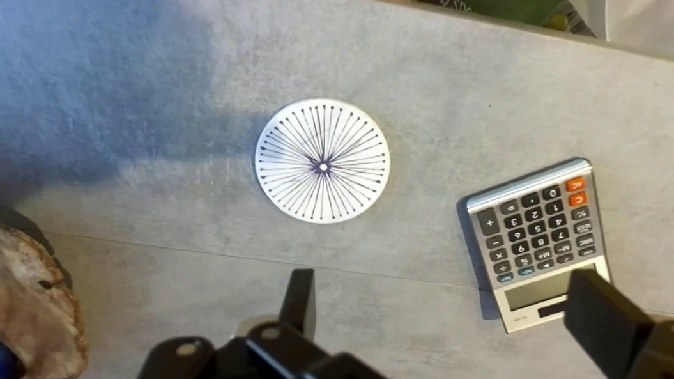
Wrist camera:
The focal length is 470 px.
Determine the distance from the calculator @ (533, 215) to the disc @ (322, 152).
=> That's roughly 18 cm.
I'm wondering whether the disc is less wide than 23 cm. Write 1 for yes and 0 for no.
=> 1
